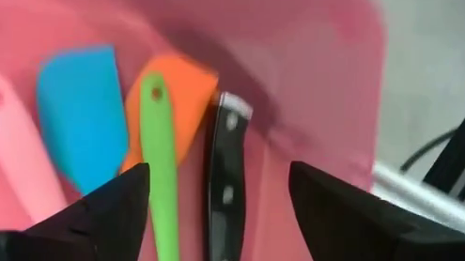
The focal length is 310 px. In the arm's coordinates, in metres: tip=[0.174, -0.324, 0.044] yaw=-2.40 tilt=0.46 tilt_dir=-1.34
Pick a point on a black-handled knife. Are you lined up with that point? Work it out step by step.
Black-handled knife: at (222, 206)
Where the gripper would land: (189, 164)
Offset right in the picture ≈ 0.017 m
Offset up in the picture ≈ -0.023 m
Picture right, in the arm's axes = (cos(yaw), sin(yaw)) = (cos(-2.40), sin(-2.40)) = (-0.737, -0.675)
Picture up, in the arm's axes = (-sin(yaw), cos(yaw)) = (0.675, -0.737)
Move = offset right × picture right + offset up × picture up = 0.017 × (-0.737, -0.675) + (-0.023) × (0.675, -0.737) = (-0.028, 0.005) m
Goal = tip + move = (0.174, -0.324) + (-0.028, 0.005) = (0.146, -0.319) m
Distance to move = √((-0.028)² + 0.005²) = 0.028 m
Lined up (within 0.02 m)? 0.028 ≥ 0.02, so no
